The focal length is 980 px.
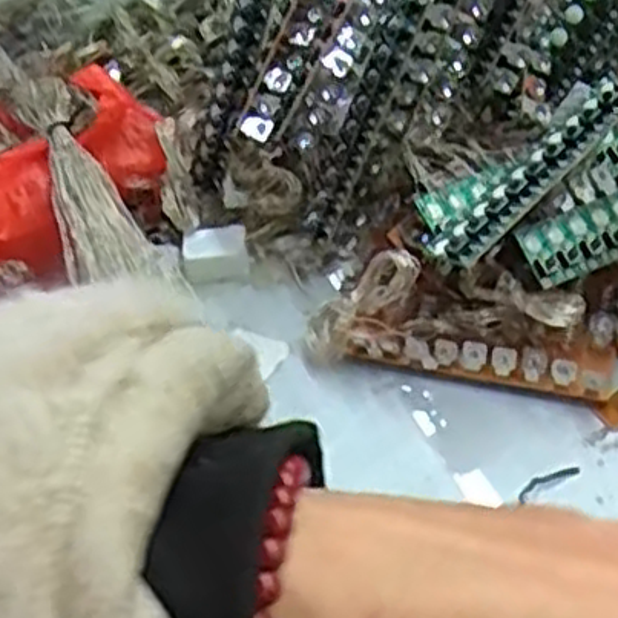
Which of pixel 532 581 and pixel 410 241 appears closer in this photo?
pixel 532 581

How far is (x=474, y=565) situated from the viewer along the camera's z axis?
0.180 meters

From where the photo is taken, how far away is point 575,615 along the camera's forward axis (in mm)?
173

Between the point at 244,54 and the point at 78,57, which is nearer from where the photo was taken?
the point at 244,54

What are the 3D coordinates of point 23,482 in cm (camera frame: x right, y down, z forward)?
(-4.6, 2.8, 16.0)

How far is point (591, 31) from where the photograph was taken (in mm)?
344

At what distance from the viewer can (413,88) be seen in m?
0.333

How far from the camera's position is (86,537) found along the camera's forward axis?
15.7 cm

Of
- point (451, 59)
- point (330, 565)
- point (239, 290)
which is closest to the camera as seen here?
point (330, 565)

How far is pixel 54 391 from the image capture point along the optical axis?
174 mm

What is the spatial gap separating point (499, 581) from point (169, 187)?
24.3 centimetres

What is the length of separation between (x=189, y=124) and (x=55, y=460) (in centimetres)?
25.8

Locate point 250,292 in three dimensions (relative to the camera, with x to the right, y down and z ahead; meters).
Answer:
(-0.022, -0.007, 0.378)

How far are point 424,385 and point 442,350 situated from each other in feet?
0.047

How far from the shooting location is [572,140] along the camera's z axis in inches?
12.29

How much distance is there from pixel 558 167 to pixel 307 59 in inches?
3.94

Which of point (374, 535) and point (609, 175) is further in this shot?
point (609, 175)

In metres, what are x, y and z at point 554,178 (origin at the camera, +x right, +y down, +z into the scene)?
(0.077, -0.041, 0.307)

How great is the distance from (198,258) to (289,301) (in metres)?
0.041

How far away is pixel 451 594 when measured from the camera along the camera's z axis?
17.5 centimetres

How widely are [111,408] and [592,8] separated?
24.7 centimetres

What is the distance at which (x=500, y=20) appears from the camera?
1.066ft

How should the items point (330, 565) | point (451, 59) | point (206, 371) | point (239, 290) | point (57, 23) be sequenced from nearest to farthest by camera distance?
point (330, 565), point (206, 371), point (451, 59), point (239, 290), point (57, 23)
